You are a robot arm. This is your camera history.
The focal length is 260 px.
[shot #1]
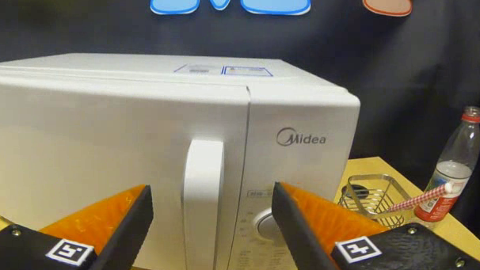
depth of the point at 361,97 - 50 cm
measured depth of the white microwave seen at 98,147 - 15 cm
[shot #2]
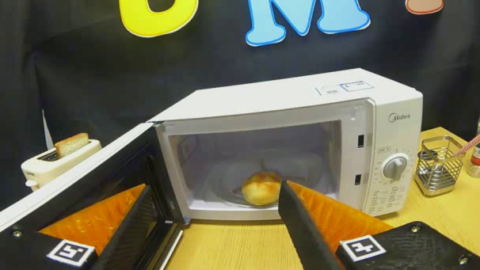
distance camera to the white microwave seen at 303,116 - 31 cm
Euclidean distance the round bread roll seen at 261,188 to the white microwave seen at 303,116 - 17 cm
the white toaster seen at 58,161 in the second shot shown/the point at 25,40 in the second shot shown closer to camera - The white toaster seen at 58,161 in the second shot shown
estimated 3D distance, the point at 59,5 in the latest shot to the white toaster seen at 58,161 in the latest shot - 71 cm
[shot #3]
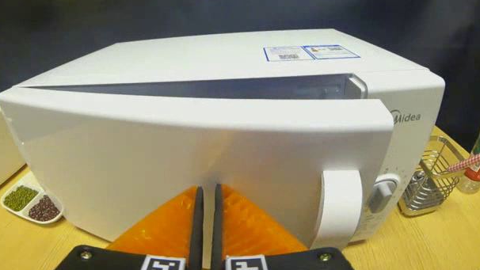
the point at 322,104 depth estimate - 13 cm
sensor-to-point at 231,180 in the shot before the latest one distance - 51 cm
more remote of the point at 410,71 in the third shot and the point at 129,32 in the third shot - The point at 129,32 in the third shot
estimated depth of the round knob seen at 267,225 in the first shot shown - 17 cm
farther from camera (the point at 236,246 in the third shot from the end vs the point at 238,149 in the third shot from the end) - The point at 236,246 in the third shot from the end
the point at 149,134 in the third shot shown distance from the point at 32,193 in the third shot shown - 42 cm
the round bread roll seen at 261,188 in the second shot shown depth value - 42 cm
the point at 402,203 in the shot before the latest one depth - 35 cm
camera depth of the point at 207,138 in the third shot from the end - 15 cm
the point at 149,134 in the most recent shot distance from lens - 13 cm
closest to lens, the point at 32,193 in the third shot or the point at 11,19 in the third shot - The point at 32,193 in the third shot
